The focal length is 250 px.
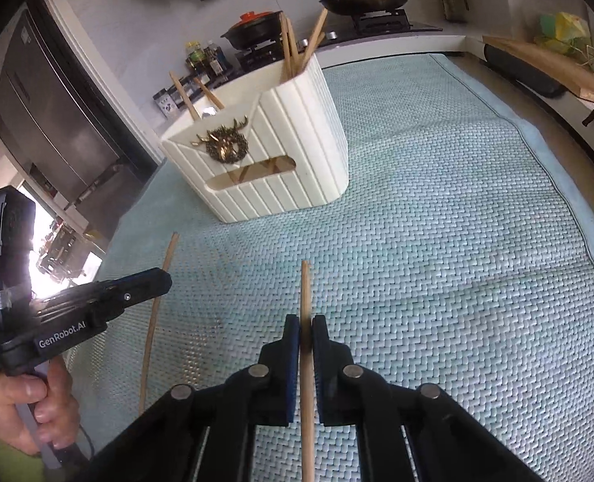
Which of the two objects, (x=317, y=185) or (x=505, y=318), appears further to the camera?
(x=317, y=185)

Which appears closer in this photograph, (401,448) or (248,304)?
(401,448)

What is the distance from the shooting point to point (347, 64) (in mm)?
511

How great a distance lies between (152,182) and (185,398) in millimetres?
601

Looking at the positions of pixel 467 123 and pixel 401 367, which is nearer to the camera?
pixel 401 367

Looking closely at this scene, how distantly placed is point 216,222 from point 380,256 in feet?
0.657

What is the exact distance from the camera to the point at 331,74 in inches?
19.57

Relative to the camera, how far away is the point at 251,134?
0.182 m

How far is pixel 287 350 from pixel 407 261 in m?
0.123

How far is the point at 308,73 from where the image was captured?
0.555ft

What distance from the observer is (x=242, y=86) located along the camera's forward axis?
0.841 feet

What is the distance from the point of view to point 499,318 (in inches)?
4.64

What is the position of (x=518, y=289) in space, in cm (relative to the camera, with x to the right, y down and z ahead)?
(15.4, 3.1, 12.1)

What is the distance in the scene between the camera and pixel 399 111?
1.002 ft

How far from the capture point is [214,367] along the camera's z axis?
0.177 m

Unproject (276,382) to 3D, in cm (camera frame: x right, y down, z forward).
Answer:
(-0.7, 4.6, 7.2)

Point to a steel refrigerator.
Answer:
(43, 116)

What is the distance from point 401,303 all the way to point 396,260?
0.035 meters
